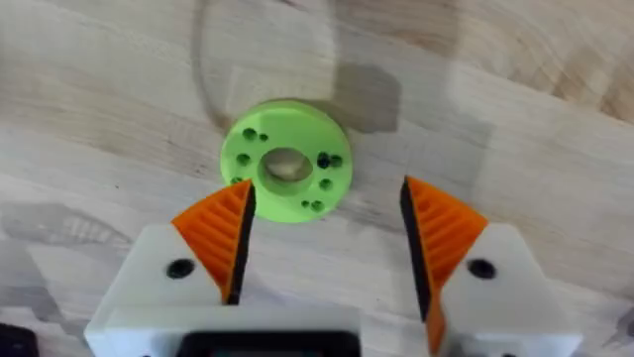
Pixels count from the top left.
How far into the scene is the spot at pixel (20,115), counting from the camera? Round it.

about 25 centimeters

What is the distance between the camera and the spot at pixel (599,70)? Round it.

about 22 centimeters

the depth at the spot at pixel (503,135)? Round it.

about 25 centimeters

What is the depth value of the spot at pixel (602,129)? Round it.

about 24 centimeters

